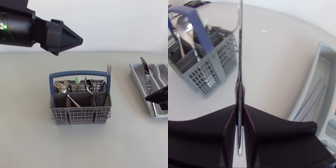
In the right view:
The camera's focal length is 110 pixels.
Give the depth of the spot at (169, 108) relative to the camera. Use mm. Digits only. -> 245
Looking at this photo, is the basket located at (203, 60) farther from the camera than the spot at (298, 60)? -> no
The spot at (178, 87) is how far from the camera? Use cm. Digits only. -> 28.4
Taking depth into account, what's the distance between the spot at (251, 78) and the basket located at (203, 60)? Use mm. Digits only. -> 146
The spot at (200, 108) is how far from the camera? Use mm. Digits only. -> 251
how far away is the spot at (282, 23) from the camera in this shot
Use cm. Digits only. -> 45.4
